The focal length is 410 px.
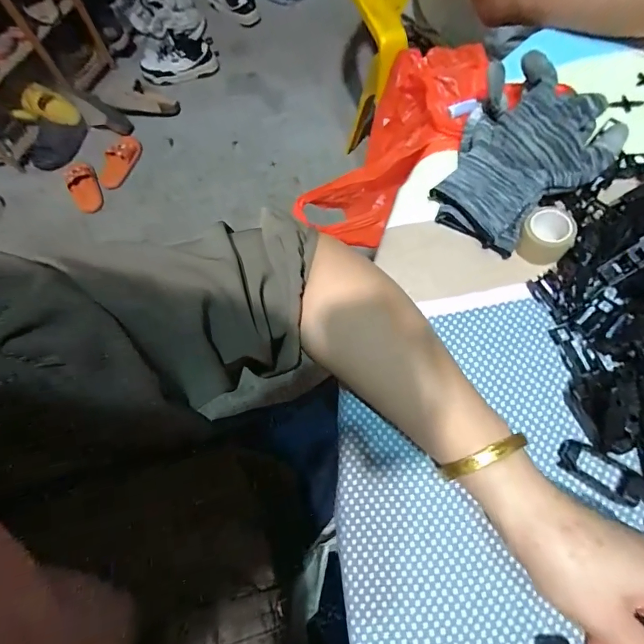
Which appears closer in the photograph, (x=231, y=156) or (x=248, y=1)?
(x=231, y=156)

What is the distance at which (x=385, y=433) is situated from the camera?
0.288 meters

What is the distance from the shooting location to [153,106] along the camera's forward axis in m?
1.606

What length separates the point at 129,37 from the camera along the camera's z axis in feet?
5.676

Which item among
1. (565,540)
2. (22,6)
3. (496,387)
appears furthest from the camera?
(22,6)

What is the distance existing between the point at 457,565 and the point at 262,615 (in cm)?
13.0

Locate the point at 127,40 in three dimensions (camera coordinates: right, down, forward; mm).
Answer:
(-830, -1203, 1740)

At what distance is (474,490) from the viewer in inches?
8.85

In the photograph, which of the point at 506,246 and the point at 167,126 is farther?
the point at 167,126

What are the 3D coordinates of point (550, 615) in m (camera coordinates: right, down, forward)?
(0.136, 0.175, 0.244)

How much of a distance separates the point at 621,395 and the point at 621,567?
11.2 cm

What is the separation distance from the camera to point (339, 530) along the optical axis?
10.69 inches

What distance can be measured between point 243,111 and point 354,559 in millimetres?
1606

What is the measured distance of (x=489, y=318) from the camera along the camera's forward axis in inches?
12.18

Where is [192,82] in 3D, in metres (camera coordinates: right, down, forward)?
(-0.525, -0.973, 1.658)

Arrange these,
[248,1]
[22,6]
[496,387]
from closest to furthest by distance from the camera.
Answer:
[496,387]
[22,6]
[248,1]

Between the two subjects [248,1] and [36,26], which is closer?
[36,26]

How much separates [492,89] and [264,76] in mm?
1481

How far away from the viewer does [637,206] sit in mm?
304

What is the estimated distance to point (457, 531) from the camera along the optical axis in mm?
263

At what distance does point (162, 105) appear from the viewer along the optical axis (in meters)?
1.589

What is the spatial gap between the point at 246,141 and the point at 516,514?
153.9cm

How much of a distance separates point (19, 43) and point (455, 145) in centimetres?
178.8
